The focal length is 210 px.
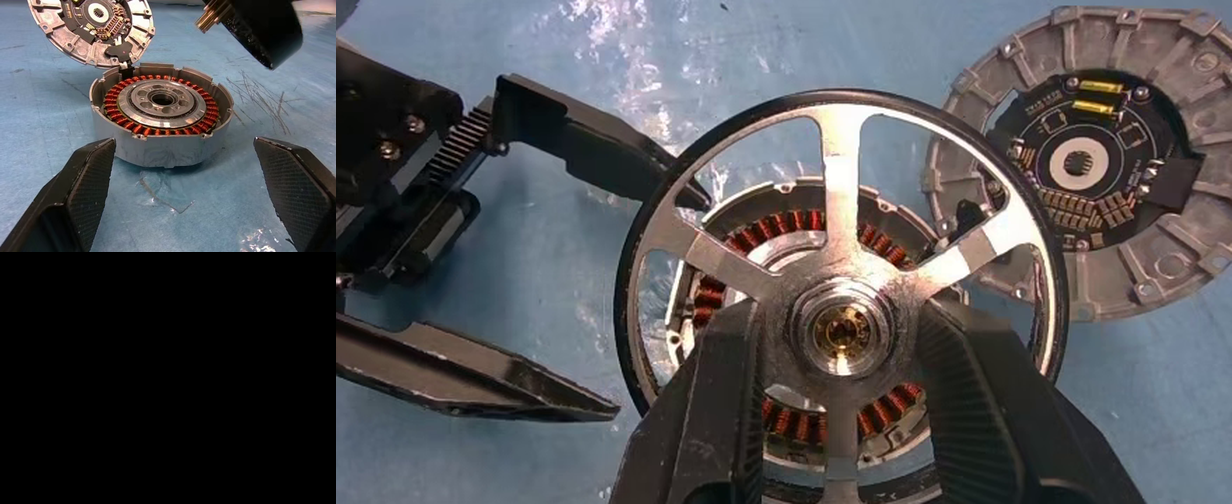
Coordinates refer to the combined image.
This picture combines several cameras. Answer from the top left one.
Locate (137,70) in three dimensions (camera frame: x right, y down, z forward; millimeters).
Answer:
(-23, -46, 167)

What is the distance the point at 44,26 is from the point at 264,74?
0.259 metres

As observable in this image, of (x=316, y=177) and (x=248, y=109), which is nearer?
(x=316, y=177)

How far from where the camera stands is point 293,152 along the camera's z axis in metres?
0.076

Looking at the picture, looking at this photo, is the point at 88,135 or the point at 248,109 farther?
the point at 248,109

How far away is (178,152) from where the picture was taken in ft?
0.379

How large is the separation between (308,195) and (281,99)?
0.630ft

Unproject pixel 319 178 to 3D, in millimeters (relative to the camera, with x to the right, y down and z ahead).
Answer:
(48, 16, 64)

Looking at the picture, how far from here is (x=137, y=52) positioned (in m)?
0.172

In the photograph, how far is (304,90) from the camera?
25.8cm

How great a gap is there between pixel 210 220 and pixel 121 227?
0.154ft

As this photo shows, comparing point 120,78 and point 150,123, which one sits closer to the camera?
point 150,123

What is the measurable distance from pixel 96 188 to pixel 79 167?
14 millimetres

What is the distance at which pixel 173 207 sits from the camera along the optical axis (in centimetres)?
11.4

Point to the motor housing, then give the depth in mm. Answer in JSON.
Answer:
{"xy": [157, 152], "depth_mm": 114}

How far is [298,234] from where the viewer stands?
0.072 meters

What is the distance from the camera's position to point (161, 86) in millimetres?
155

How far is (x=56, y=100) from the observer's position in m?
0.174
